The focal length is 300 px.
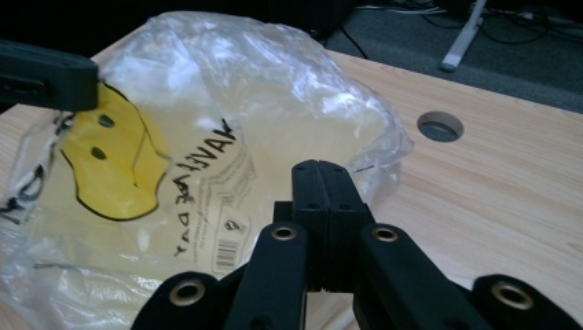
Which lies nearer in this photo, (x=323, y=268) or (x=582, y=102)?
(x=323, y=268)

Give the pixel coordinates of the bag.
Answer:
[195,118]

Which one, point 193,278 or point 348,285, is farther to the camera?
point 348,285

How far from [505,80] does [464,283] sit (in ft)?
4.643

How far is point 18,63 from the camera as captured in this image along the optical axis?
12.9 cm

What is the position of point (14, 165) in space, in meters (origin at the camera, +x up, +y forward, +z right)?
(-0.001, 0.363, -0.339)

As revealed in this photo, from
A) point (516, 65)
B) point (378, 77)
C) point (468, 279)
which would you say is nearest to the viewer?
point (468, 279)

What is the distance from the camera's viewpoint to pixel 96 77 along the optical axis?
0.143m

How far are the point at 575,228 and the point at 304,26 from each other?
153.7 cm

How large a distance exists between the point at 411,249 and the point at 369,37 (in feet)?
5.669

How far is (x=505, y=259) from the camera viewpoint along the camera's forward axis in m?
0.244

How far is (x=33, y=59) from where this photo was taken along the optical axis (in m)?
0.129

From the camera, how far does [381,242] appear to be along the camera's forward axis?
67 mm

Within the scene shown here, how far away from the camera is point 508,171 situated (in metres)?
0.294

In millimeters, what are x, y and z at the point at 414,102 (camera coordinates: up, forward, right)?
(76, 365, 151)

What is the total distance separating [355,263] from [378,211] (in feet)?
0.711

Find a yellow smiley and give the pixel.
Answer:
(114, 161)

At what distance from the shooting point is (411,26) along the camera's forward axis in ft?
5.328

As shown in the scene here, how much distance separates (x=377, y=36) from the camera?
63.00 inches
